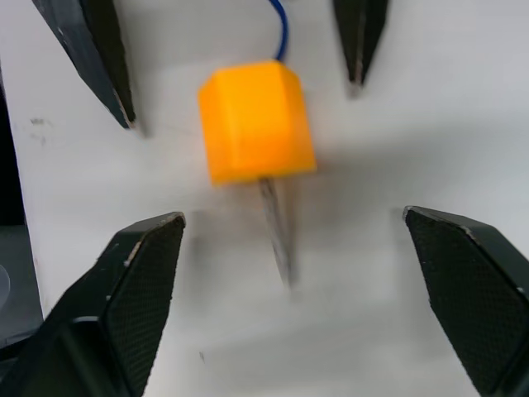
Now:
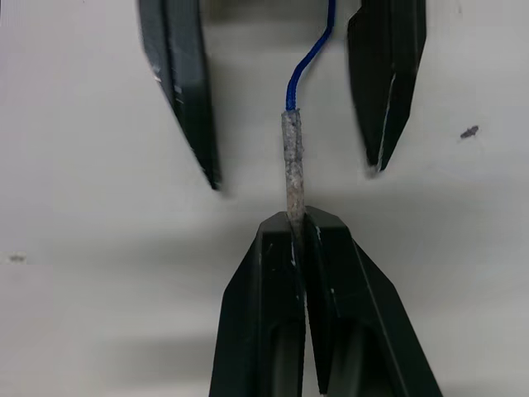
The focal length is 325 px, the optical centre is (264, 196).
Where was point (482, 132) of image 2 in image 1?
out of view
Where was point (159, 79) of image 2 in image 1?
moved
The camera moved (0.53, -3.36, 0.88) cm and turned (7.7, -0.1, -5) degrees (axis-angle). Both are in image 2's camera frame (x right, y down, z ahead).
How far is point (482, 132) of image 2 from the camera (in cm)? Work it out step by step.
Same point in image 1: out of view, so can't triangulate
Depth ~ 11.1 cm
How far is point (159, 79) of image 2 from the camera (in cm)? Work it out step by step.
Same point in image 1: it moved, so can't triangulate
Depth ~ 7.8 cm
